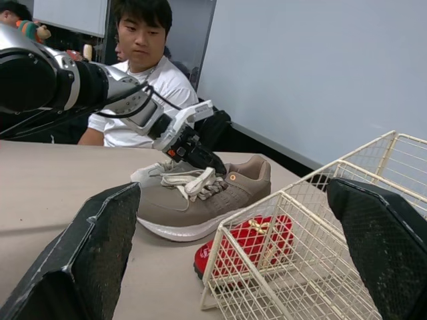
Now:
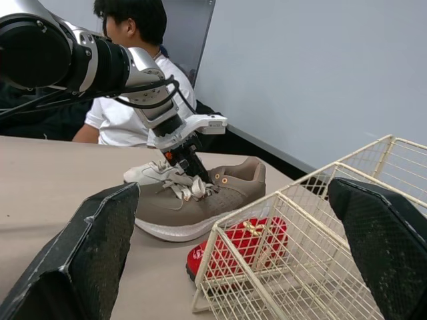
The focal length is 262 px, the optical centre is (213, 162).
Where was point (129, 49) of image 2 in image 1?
moved
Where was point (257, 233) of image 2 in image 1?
[263, 231]
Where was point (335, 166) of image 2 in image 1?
[338, 163]
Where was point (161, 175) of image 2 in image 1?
[167, 176]
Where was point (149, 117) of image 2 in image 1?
moved
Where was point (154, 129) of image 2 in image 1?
moved
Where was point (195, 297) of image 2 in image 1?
[203, 295]
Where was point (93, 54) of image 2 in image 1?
moved
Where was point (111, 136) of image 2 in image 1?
[117, 137]
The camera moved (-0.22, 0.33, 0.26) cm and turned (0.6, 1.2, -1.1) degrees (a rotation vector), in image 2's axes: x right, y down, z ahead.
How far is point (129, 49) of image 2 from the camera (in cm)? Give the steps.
Match in image 1: it moved, so can't triangulate
Depth by eye ≈ 31.5 cm
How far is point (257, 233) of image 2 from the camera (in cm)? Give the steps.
Match in image 1: (263, 231)
Lens distortion: small
With the camera's turn undone = (263, 231) rotated by (-0.6, -1.2, 1.1) degrees = (256, 235)
Parallax in y = 235 − 233 = 2 px, too small to triangulate
Depth by eye ≈ 32.7 cm
